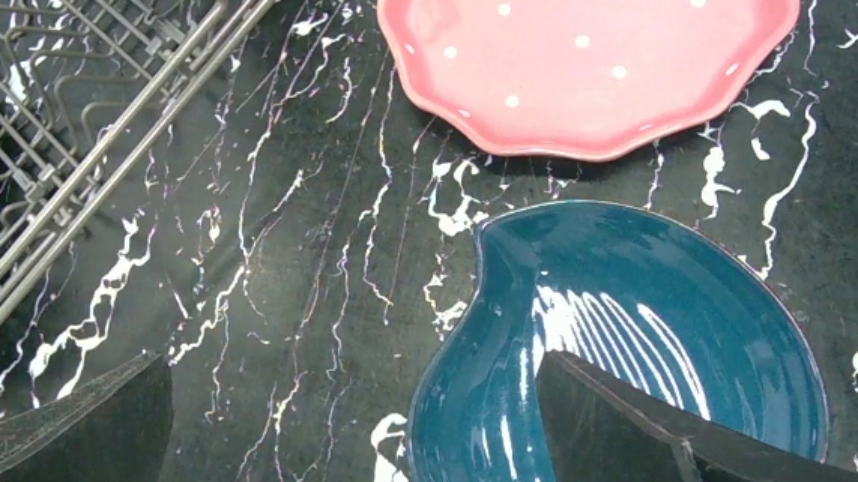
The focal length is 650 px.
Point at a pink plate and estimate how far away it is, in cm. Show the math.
Pixel: (582, 27)
Opposite edges: (386, 37), (782, 37)
Span in pixels = 782 − 386 = 396 px
Physical span ≈ 18.0 cm
Depth = focal length × physical span ÷ span in pixels = 650 × 18.0 ÷ 396 = 29.5 cm
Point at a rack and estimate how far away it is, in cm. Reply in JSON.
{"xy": [15, 27], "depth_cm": 43.4}
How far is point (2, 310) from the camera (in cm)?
32.2
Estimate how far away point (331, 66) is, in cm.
36.9
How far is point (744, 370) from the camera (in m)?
0.255
